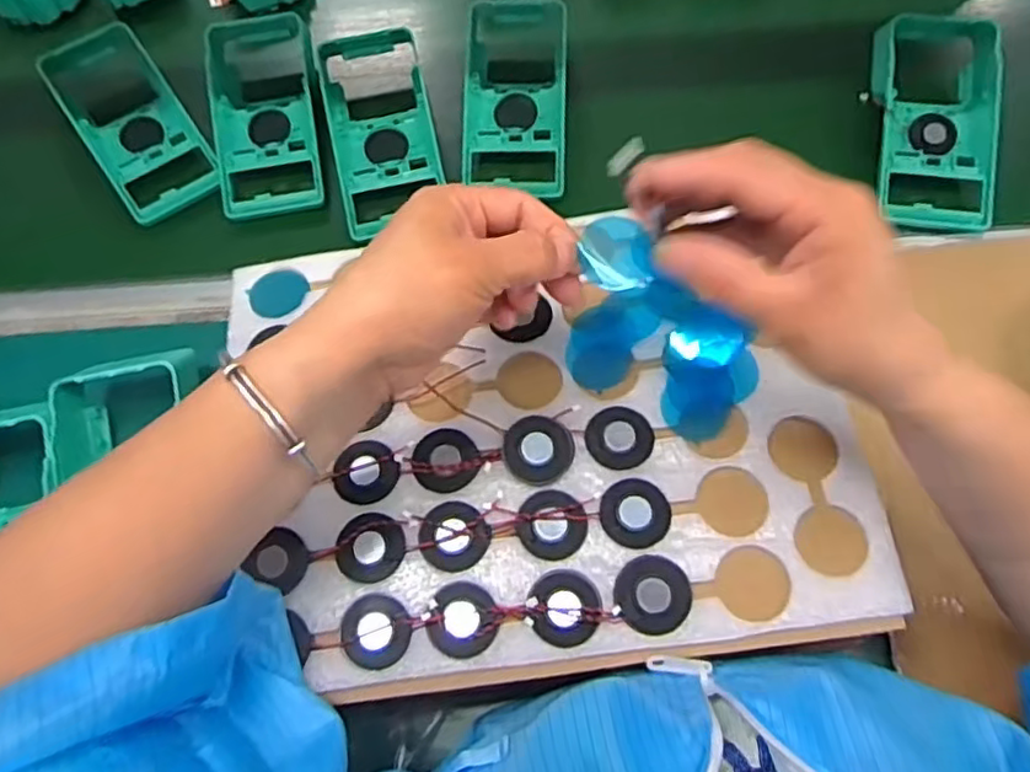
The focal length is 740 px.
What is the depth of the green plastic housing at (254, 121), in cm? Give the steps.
Opposite edges: (253, 17), (276, 215)
Real size ≈ 16.5 cm
Size in pixels = √((276 - 253)² + (215 - 17)²) = 199 px
Depth = focal length · real size / size in pixels = 740 · 16.5 / 199 = 61.4 cm
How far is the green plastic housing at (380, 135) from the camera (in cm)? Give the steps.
Opposite edges: (332, 40), (370, 239)
Real size ≈ 16.5 cm
Size in pixels = √((370 - 332)² + (239 - 40)²) = 203 px
Depth = focal length · real size / size in pixels = 740 · 16.5 / 203 = 60.1 cm
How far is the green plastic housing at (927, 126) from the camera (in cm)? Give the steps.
Opposite edges: (939, 14), (927, 230)
Real size ≈ 16.7 cm
Size in pixels = √((939 - 927)² + (230 - 14)²) = 216 px
Depth = focal length · real size / size in pixels = 740 · 16.7 / 216 = 57.2 cm
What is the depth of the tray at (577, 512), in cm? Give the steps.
Opposite edges: (249, 563), (876, 481)
Real size ≈ 32.8 cm
Size in pixels = √((876 - 249)² + (563 - 481)²) = 632 px
Depth = focal length · real size / size in pixels = 740 · 32.8 / 632 = 38.4 cm
